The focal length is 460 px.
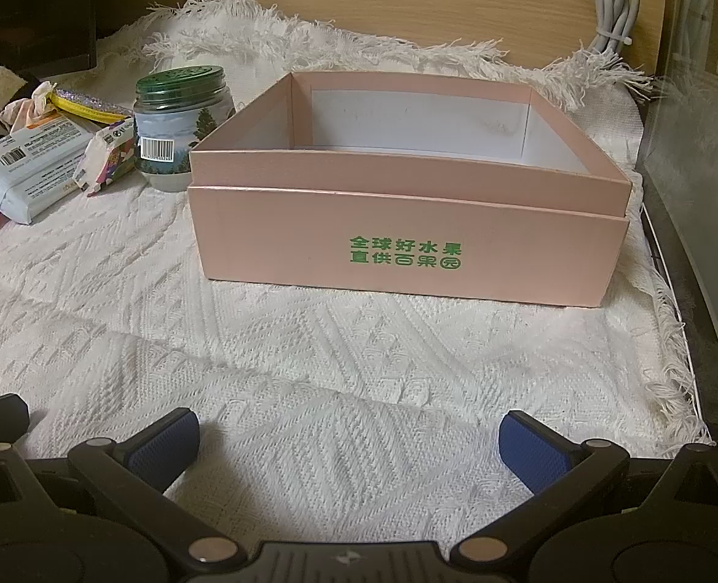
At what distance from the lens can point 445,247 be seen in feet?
0.598

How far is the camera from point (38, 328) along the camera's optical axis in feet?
0.559

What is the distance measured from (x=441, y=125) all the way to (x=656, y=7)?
0.749 feet

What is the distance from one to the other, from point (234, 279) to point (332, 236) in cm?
5.3

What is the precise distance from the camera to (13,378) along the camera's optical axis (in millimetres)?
144

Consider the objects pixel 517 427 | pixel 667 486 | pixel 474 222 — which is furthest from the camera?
pixel 474 222

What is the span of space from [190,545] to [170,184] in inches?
10.90

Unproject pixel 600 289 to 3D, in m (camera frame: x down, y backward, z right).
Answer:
(-0.002, -0.187, 0.109)

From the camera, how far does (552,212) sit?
0.554 feet

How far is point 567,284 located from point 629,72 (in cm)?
21.3

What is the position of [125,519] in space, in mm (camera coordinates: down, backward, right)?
(36, -60, -37)

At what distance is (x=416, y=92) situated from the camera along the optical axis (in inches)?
12.77

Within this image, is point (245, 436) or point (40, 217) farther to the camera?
point (40, 217)

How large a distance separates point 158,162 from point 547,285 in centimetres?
25.1

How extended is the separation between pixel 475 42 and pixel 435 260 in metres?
0.272

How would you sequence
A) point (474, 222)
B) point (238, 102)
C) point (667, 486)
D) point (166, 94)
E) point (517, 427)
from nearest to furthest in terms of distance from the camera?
point (667, 486) < point (517, 427) < point (474, 222) < point (166, 94) < point (238, 102)

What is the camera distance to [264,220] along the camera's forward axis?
0.189 meters

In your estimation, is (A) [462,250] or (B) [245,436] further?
(A) [462,250]

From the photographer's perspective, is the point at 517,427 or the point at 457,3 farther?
the point at 457,3

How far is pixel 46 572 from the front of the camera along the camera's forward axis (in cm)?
4.1

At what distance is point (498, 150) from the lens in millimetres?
333

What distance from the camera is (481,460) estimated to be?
13.0 cm

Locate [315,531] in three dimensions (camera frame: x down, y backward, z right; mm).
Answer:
(64, -110, -12)
